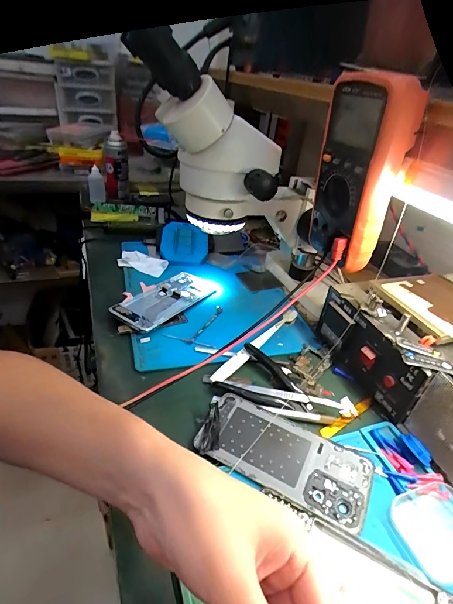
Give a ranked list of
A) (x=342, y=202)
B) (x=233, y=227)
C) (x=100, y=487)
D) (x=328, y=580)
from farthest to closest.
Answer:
(x=233, y=227)
(x=342, y=202)
(x=328, y=580)
(x=100, y=487)

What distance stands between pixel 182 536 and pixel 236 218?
0.369 m

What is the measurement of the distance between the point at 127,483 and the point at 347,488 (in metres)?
0.205

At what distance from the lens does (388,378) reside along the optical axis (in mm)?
368

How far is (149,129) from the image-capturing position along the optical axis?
83.3cm

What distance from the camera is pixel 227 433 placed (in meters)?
0.343

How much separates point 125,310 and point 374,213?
1.069 feet

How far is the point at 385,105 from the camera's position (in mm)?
285

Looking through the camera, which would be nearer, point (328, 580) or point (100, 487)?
point (100, 487)

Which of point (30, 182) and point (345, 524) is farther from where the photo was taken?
point (30, 182)

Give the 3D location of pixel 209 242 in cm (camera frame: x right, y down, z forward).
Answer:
(-3.2, -11.2, 65.2)

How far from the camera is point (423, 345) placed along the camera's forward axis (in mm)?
360

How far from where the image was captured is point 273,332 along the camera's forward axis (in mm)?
483

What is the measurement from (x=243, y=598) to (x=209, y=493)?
0.045 meters

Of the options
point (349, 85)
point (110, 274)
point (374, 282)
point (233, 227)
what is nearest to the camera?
point (349, 85)

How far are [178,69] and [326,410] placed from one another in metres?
0.391

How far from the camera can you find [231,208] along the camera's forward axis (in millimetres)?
441

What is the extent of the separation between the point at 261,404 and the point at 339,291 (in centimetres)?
17.0

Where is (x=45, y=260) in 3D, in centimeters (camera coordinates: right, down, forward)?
(-54.3, -12.6, 105.2)

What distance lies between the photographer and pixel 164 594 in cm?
23.8

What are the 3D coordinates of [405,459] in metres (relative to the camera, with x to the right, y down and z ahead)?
(0.173, 0.152, 0.338)

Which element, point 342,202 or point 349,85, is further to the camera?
point 342,202

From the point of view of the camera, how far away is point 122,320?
465 millimetres
